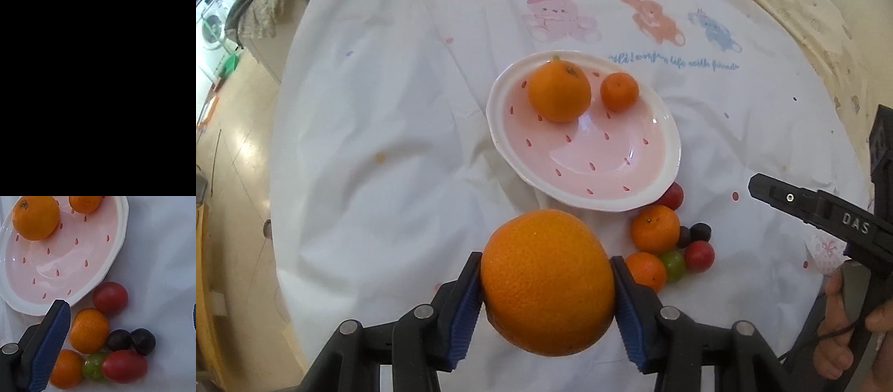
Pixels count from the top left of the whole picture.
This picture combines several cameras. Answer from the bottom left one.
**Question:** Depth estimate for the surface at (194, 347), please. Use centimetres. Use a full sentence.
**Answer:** The estimated depth of the surface at (194, 347) from the camera is 17.1cm.

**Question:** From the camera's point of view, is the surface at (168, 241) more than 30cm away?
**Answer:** no

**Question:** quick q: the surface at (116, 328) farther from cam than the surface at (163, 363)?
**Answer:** yes

